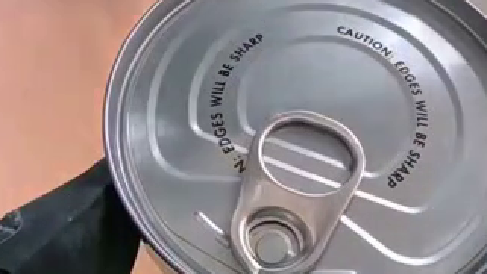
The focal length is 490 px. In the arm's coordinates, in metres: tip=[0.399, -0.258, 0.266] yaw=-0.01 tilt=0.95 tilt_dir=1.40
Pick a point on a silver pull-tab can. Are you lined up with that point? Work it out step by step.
Silver pull-tab can: pixel (326, 124)
Where the gripper would land, going straight down: (334, 178)
Gap right in the image ≈ -0.008 m
Gap up in the image ≈ 0.002 m
Image right, in the arm's axes = (cos(yaw), sin(yaw)) = (cos(-0.01), sin(-0.01)) = (1.000, -0.010)
Image up, in the arm's axes = (-sin(yaw), cos(yaw)) = (0.010, 1.000)
Move = gap right × image right + gap up × image up = -0.008 × (1.000, -0.010) + 0.002 × (0.010, 1.000) = (-0.008, 0.002) m
New position = tip + move = (0.399, -0.258) + (-0.008, 0.002) = (0.391, -0.256) m
Distance to move = √((-0.008)² + 0.002²) = 0.008 m
Lined up (within 0.02 m)? 0.008 < 0.02, so yes
